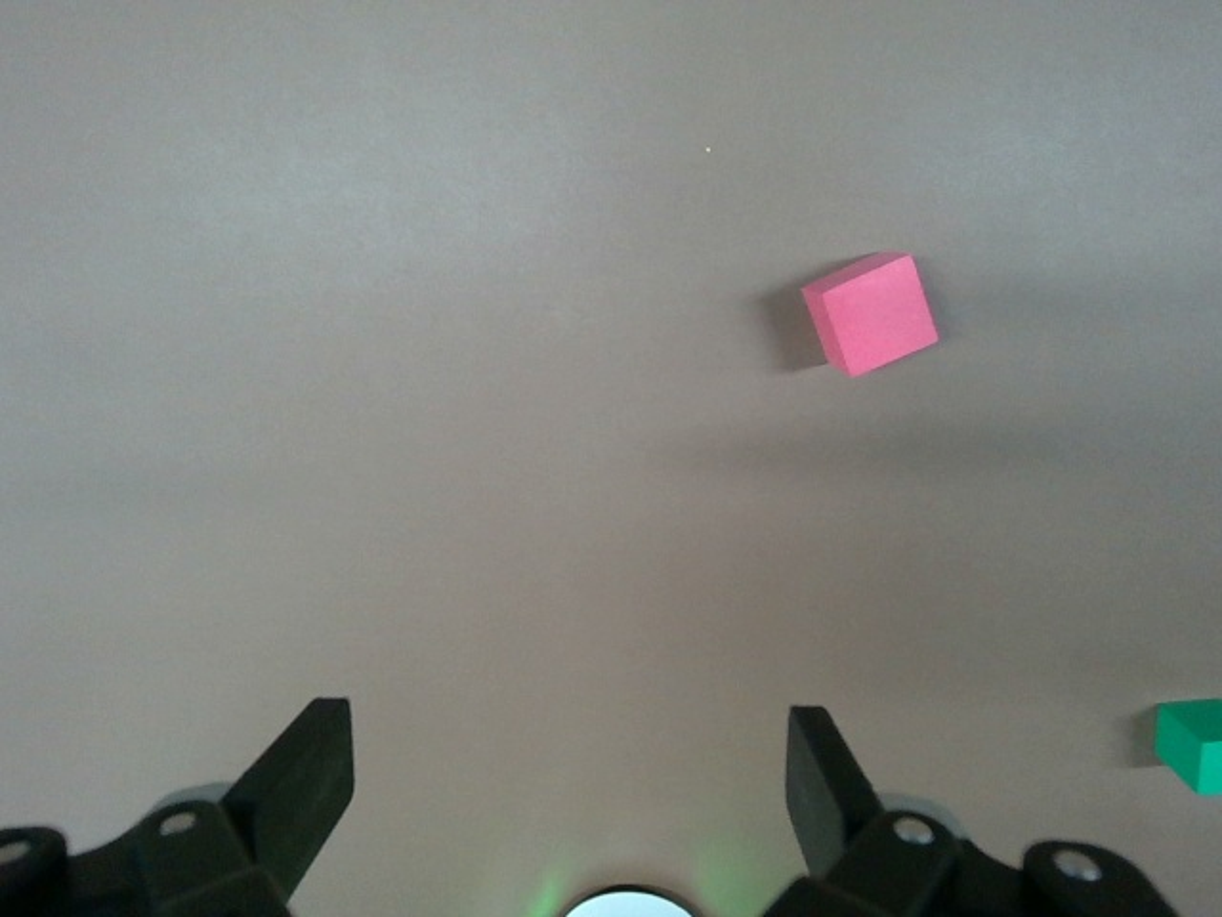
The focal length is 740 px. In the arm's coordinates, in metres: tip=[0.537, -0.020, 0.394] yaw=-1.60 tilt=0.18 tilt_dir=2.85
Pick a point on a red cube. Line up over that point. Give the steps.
Red cube: pixel (871, 318)
Going straight down, the gripper lands at: (626, 412)
Error right in the picture ≈ 0.157 m
Error up in the picture ≈ 0.072 m
Picture right, in the arm's axes = (cos(yaw), sin(yaw)) = (cos(-1.60), sin(-1.60)) = (-0.029, -1.000)
Picture up, in the arm's axes = (-sin(yaw), cos(yaw)) = (1.000, -0.029)
Move = error right × picture right + error up × picture up = 0.157 × (-0.029, -1.000) + 0.072 × (1.000, -0.029) = (0.067, -0.159) m
Target = tip + move = (0.537, -0.020) + (0.067, -0.159) = (0.604, -0.179) m
Length of the move = √(0.067² + (-0.159)²) = 0.173 m
Lined up to begin with (within 0.02 m)? 0.173 ≥ 0.02, so no
